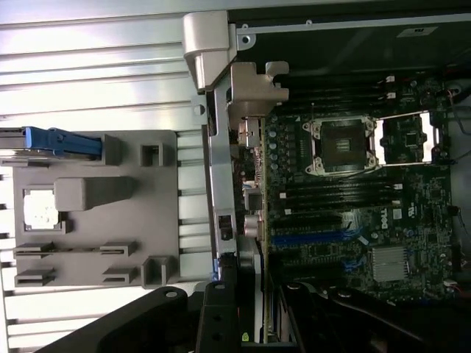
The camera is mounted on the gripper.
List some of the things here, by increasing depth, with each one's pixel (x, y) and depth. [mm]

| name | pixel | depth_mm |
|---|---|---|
| silver heatsink | [389, 263] | 373 |
| green computer motherboard | [385, 233] | 379 |

